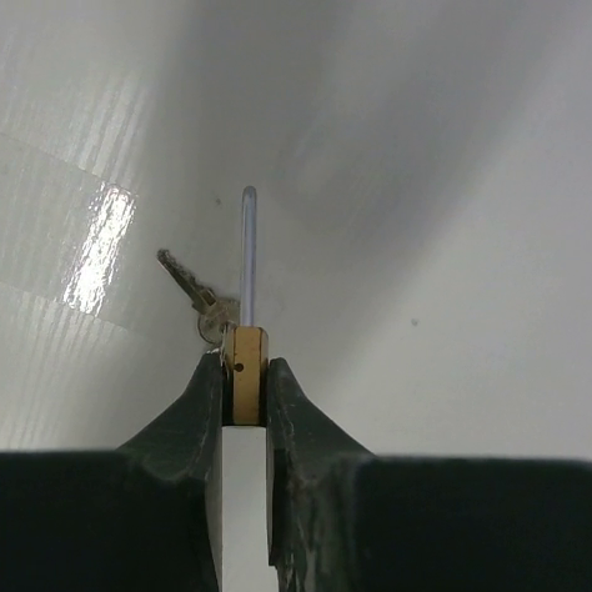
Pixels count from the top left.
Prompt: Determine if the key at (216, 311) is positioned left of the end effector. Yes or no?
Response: Yes.

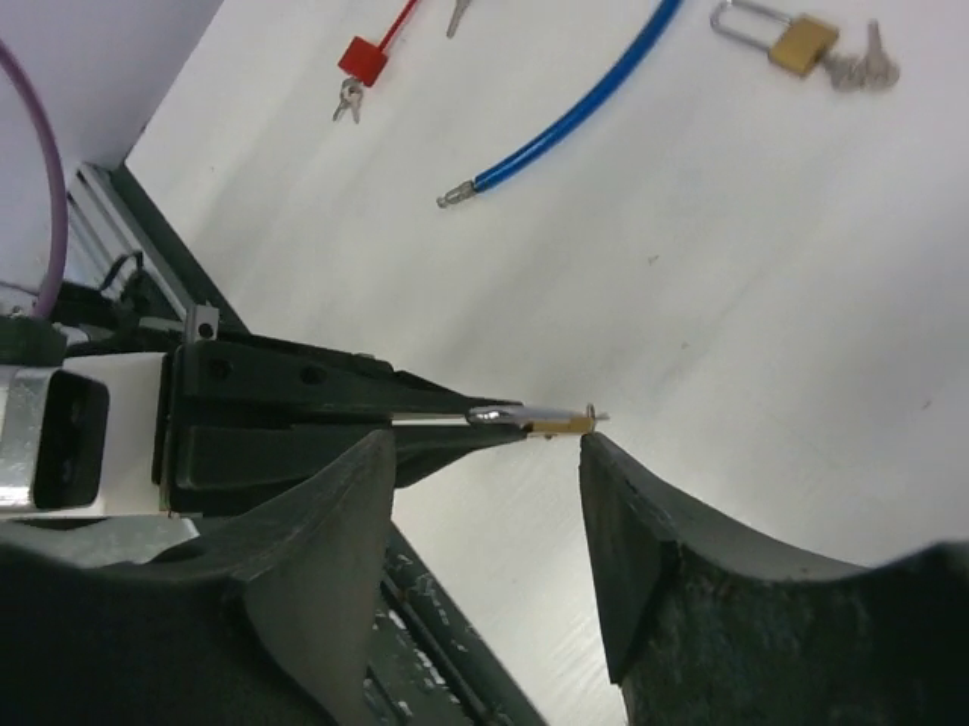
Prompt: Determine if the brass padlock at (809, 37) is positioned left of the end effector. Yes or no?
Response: No.

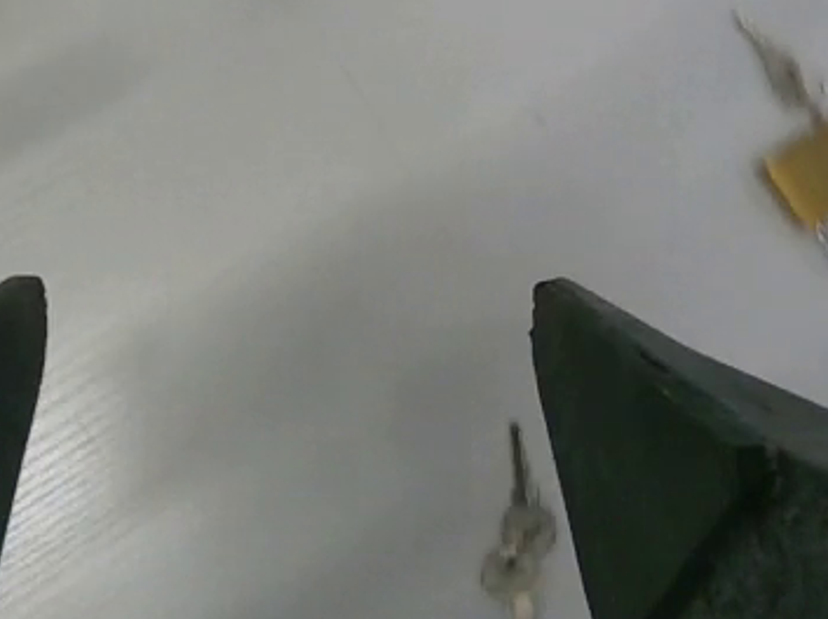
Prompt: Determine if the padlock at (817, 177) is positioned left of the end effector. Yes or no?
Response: No.

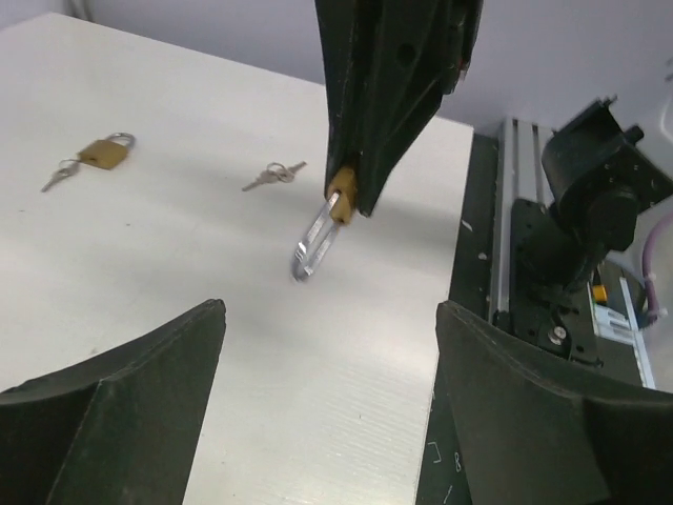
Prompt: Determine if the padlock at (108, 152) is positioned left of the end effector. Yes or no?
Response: Yes.

